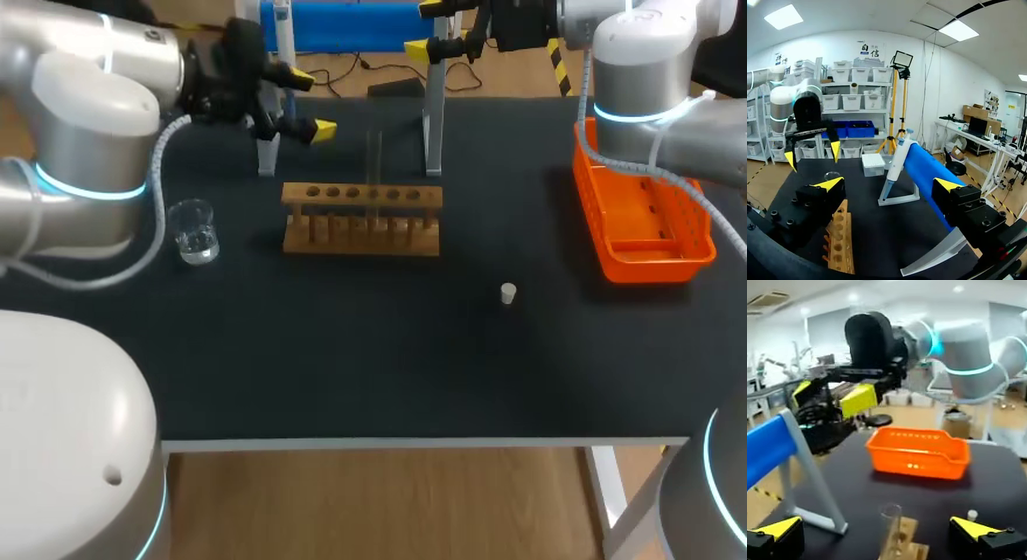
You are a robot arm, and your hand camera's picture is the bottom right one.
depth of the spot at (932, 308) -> Approximately 4.52 m
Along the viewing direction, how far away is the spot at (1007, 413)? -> Approximately 3.45 m
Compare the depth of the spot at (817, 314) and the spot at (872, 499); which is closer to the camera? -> The spot at (872, 499)
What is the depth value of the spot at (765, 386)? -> Approximately 4.43 m
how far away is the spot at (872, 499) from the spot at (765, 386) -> Approximately 5.12 m
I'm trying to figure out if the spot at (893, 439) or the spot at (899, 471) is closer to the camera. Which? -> The spot at (899, 471)
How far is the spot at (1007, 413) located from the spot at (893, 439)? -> Approximately 3.64 m
